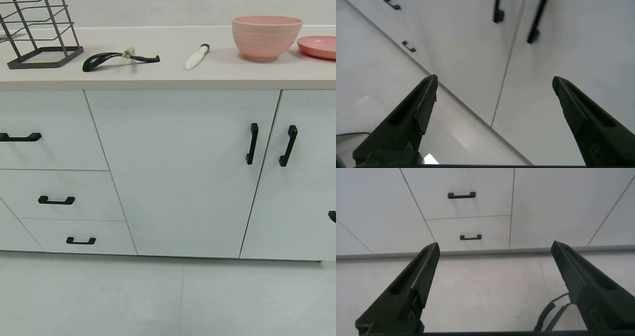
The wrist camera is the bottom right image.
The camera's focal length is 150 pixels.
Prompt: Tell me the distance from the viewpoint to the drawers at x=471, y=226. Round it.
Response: Around 71 centimetres.

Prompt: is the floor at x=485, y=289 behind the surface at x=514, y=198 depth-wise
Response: Yep.

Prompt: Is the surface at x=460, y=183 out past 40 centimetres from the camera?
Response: Yep.

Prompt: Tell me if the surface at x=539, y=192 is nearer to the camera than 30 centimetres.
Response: Nope.

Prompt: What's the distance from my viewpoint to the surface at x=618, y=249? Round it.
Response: Around 89 centimetres.

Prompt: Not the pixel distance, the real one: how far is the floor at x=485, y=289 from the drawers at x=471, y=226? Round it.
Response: Around 34 centimetres.

